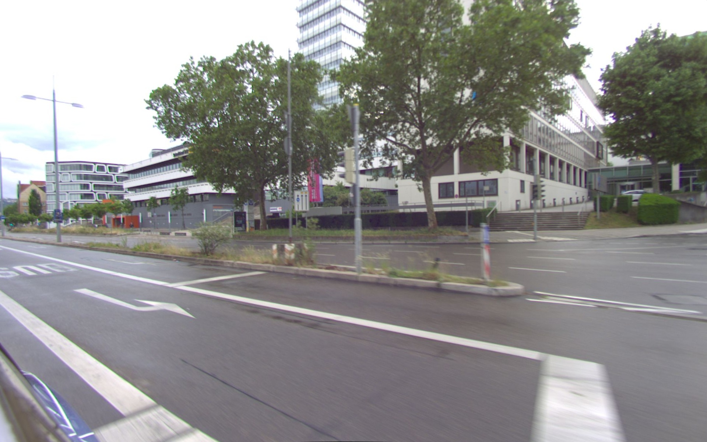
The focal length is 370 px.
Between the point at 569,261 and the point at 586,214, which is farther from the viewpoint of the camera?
the point at 586,214

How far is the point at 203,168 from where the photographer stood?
115ft

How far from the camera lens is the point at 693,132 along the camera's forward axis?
29754 millimetres

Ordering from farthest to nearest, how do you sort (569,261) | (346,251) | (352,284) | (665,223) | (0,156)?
(0,156)
(665,223)
(346,251)
(569,261)
(352,284)

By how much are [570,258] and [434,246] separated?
30.8 ft

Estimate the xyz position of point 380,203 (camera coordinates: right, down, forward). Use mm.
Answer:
(4527, -2174, 50946)

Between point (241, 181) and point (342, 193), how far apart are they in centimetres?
1685

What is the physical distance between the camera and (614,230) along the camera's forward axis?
25.6 m

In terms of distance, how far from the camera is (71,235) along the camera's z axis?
74611 mm

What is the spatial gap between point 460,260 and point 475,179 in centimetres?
2451

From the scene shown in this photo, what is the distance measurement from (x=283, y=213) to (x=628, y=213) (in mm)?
44261

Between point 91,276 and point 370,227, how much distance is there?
22.6 metres

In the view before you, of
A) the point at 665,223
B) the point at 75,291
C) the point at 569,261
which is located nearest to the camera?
the point at 75,291

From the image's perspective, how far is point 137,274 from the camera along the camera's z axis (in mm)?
13595

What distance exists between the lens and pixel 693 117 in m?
30.8

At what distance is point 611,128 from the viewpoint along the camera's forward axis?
32644 millimetres

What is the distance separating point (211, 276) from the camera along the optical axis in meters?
12.5

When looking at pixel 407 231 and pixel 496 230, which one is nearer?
pixel 496 230

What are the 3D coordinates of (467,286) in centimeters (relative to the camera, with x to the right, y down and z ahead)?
(263, 142, 812)

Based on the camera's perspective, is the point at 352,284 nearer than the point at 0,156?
Yes

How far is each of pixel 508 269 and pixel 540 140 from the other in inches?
1513

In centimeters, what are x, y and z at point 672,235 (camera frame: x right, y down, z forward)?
(1945, 93, 2201)

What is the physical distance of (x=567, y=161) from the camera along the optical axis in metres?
55.5
